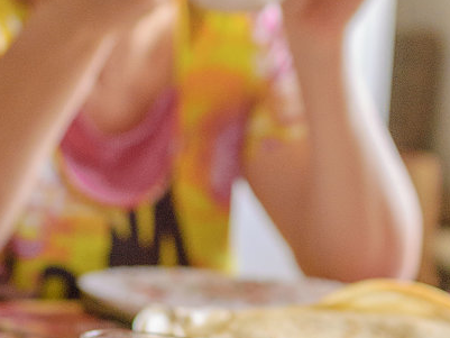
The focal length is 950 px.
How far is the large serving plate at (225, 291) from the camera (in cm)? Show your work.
Edge pixels: (78, 288), (338, 288)
True size ≈ 29.0 cm
Size in the image = 338 − 78 = 260 px
Distance from the camera = focal length × true size ÷ size in the image = 950 × 29.0 ÷ 260 = 106.0 cm
